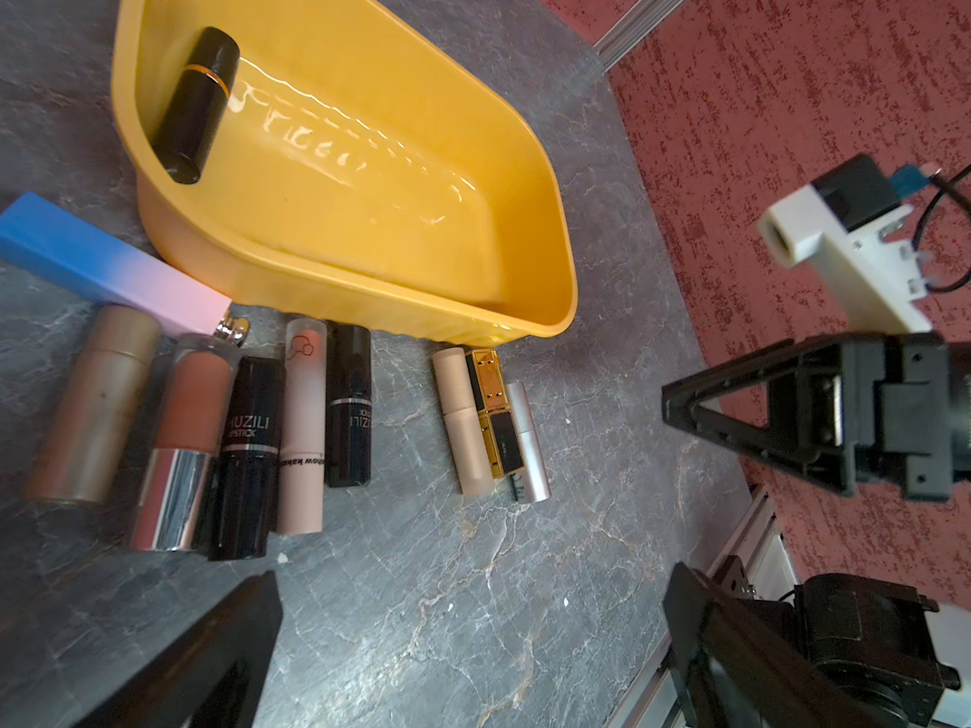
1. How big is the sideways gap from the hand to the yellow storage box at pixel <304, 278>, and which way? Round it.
6 cm to the left
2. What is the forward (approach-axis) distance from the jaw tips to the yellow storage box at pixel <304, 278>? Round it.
9 cm
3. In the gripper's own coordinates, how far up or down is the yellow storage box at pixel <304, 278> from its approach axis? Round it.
4 cm up
